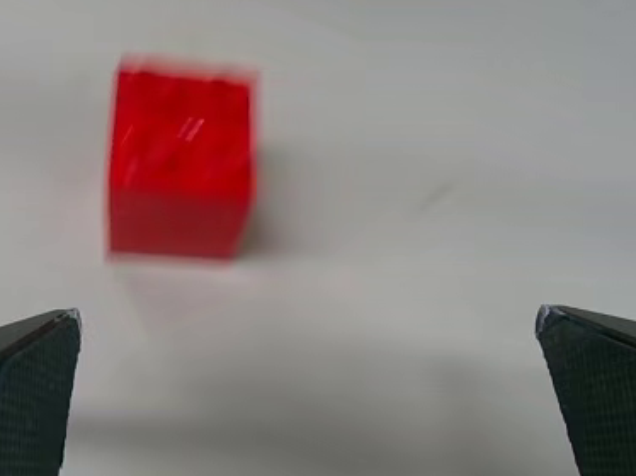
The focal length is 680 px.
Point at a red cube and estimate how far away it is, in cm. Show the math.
Position in the image: (184, 160)
Edges: (176, 258), (186, 68)
Apparent span = √((186 − 176)² + (258 − 68)²) = 190 px
True span ≈ 4.3 cm
Depth = focal length × true span / apparent span = 680 × 4.3 / 190 = 15.4 cm
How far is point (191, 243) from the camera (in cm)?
15.7
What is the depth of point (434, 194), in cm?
18.3
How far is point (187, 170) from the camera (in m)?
0.141
